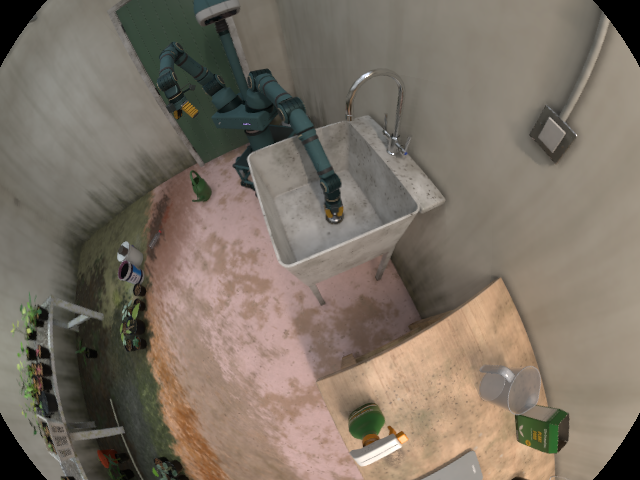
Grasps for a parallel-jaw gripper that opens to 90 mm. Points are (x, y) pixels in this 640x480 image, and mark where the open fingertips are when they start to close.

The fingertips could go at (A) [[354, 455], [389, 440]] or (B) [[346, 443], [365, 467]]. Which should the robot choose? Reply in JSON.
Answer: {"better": "B", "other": "too_narrow"}

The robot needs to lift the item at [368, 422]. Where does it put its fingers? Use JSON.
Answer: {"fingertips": [[350, 439], [367, 467]]}

